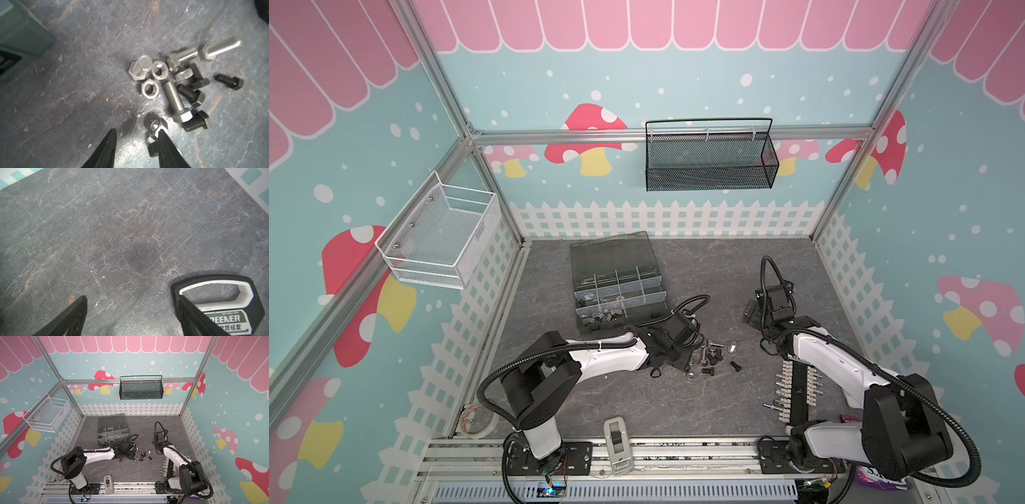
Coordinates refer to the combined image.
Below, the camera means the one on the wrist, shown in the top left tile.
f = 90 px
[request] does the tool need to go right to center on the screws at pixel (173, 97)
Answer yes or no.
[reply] Yes
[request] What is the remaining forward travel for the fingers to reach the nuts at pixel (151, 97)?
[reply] About 3.9 cm
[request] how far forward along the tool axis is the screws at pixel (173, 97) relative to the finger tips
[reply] About 4.0 cm
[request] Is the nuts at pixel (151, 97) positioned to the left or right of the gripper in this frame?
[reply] Right
